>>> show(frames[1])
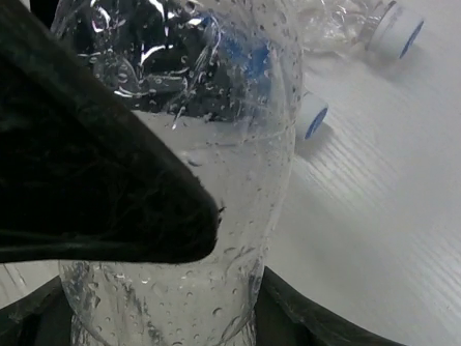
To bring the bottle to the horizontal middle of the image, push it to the left.
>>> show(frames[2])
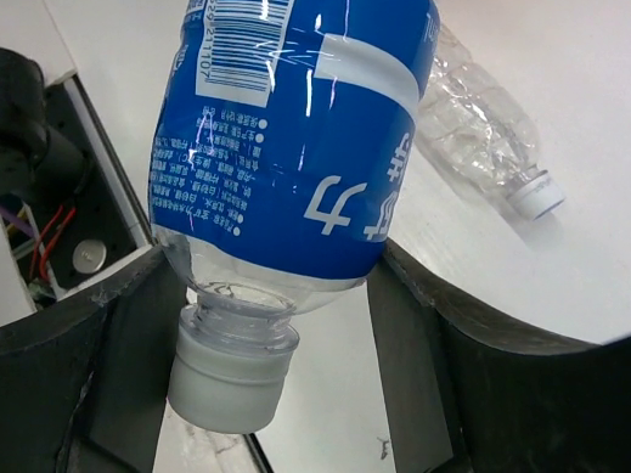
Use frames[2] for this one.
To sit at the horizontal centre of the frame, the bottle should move left.
